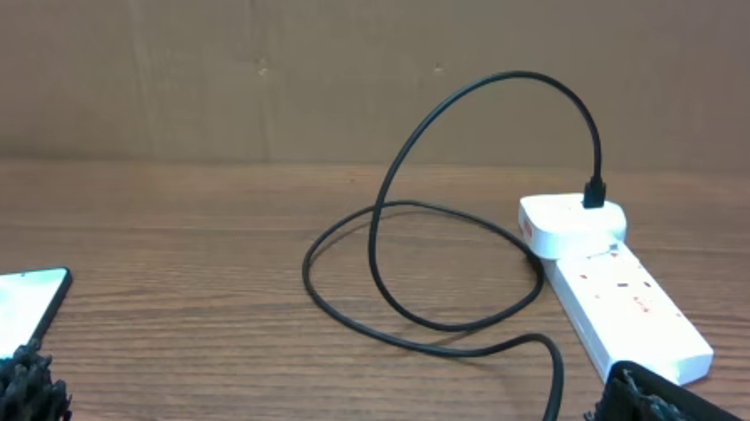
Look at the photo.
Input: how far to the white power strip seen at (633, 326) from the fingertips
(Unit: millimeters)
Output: 305 millimeters
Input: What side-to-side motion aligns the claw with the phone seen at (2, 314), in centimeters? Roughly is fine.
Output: 25 centimeters to the left
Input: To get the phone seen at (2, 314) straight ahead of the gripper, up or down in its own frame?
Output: down
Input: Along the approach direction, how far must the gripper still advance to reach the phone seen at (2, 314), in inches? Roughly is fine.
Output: 10 inches
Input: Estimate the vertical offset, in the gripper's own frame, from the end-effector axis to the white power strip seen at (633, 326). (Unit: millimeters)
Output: 146 millimeters down
